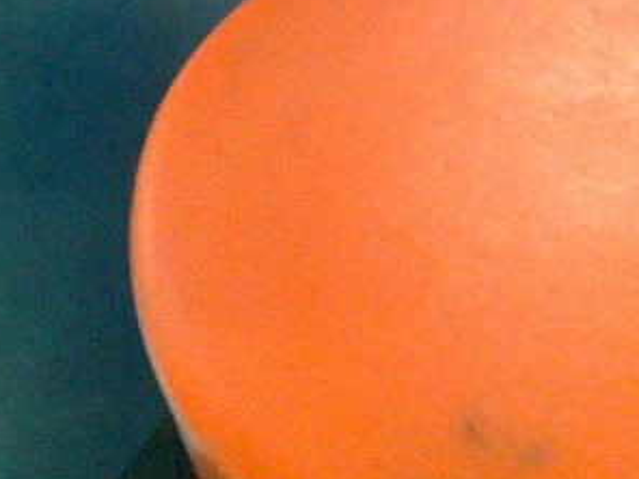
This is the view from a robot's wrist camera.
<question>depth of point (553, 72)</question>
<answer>~60 mm</answer>
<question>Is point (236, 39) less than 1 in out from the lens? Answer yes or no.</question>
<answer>no</answer>
